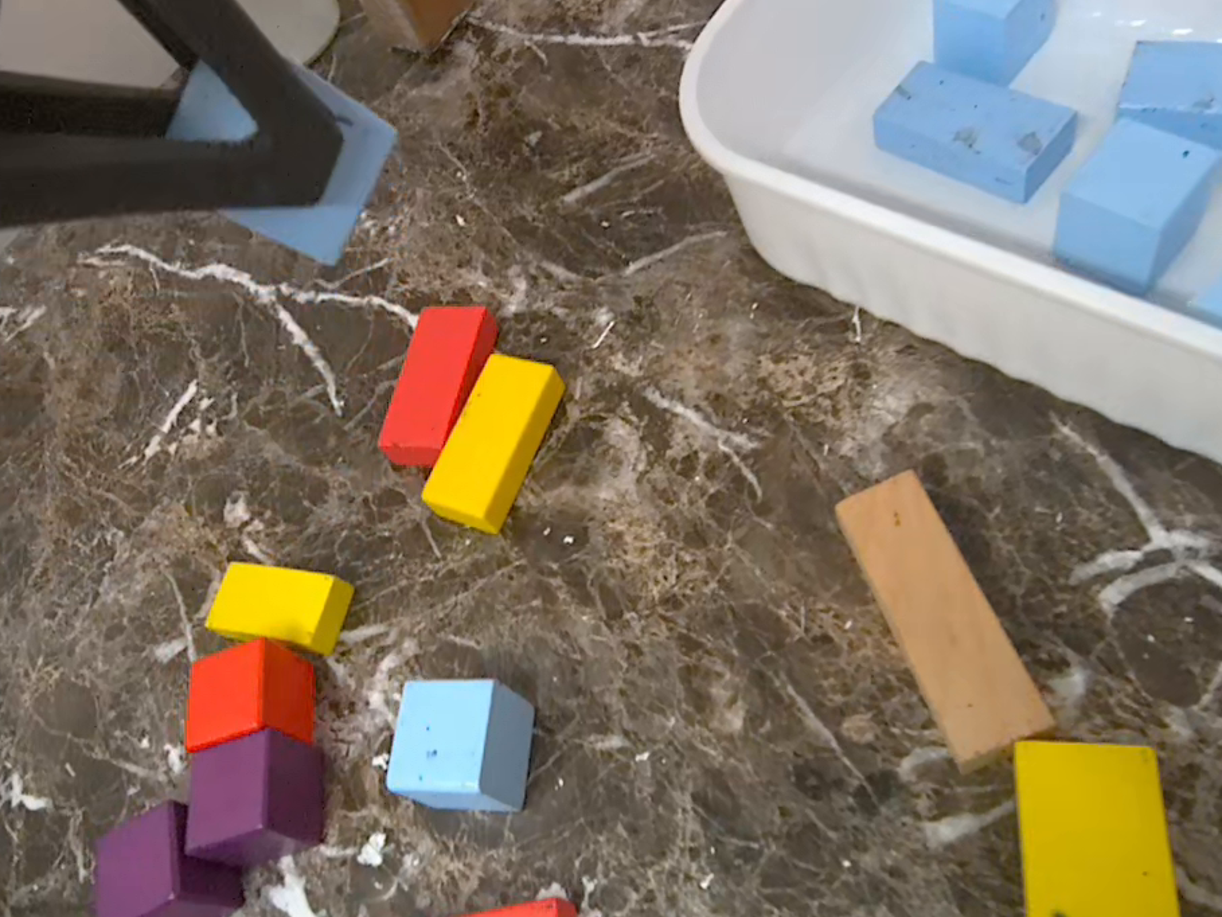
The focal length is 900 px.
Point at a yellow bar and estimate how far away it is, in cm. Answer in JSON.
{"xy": [518, 391], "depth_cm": 32.7}
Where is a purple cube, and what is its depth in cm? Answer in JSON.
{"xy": [160, 896], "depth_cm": 26.5}
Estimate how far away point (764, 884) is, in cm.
23.8
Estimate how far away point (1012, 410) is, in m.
0.275
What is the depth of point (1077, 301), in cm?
21.2
